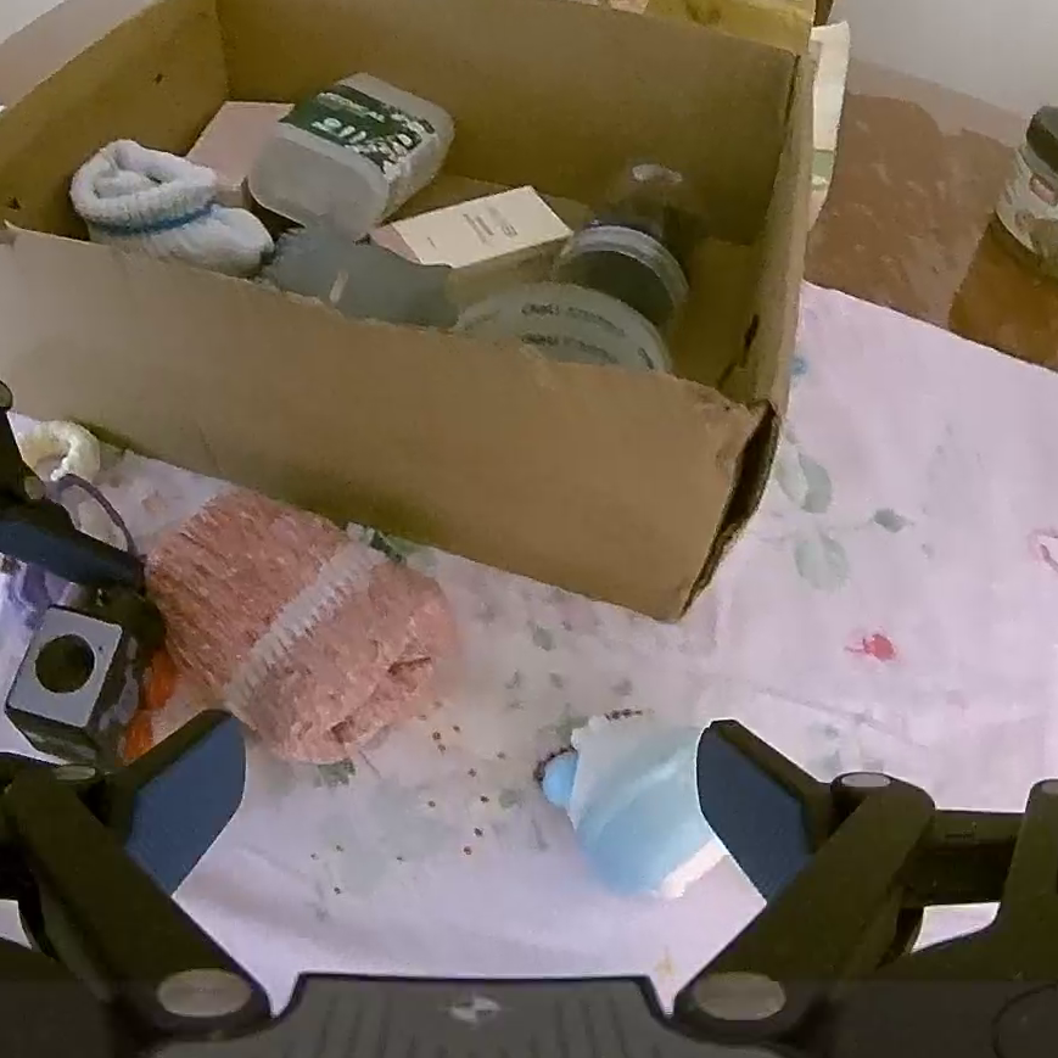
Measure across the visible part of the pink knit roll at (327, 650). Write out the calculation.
Real span ≈ 9.3 cm
Opposite edges: (152, 552), (423, 705)
Span in the image = √((423 - 152)² + (705 - 552)²) = 311 px
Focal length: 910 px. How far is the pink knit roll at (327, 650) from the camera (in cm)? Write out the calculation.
Depth = focal length · real span / span in the image = 910 · 9.3 / 311 = 27.2 cm
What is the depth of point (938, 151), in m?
0.49
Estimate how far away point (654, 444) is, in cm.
22.4
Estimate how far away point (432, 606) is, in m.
0.26
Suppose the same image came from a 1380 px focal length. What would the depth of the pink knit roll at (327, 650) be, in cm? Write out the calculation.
Depth = focal length · real span / span in the image = 1380 · 9.3 / 311 = 41.3 cm
